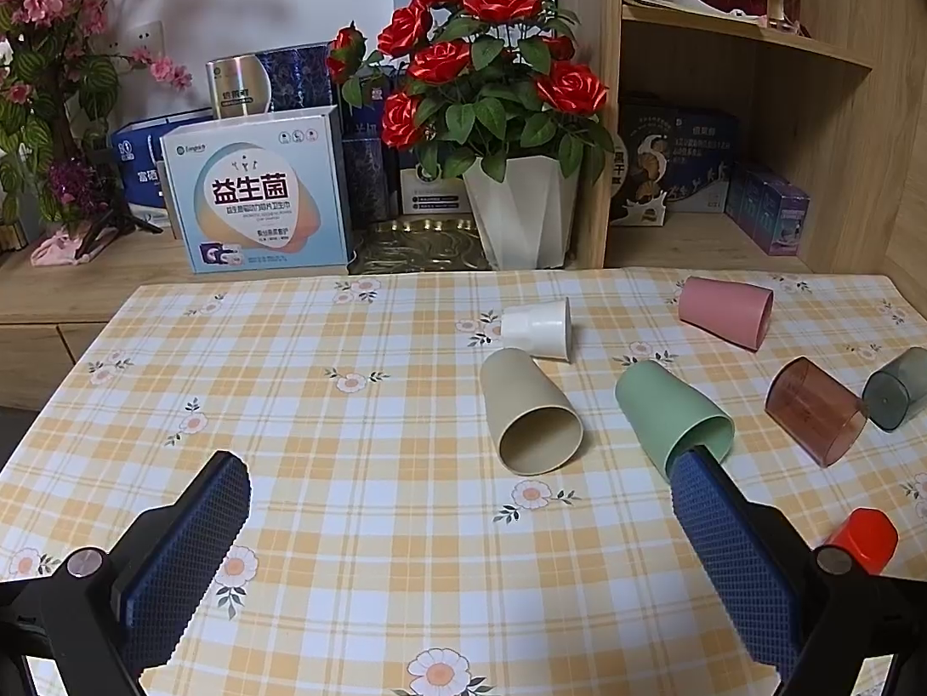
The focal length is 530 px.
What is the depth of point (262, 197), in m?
0.730
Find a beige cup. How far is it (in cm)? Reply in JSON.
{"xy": [525, 410], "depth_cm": 38.4}
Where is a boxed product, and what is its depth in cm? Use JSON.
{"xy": [259, 187], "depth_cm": 72.1}
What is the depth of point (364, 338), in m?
0.584
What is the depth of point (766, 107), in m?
0.833
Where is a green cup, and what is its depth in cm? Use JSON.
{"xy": [671, 418], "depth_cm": 37.8}
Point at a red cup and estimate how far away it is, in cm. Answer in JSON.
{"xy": [732, 310], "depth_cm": 52.7}
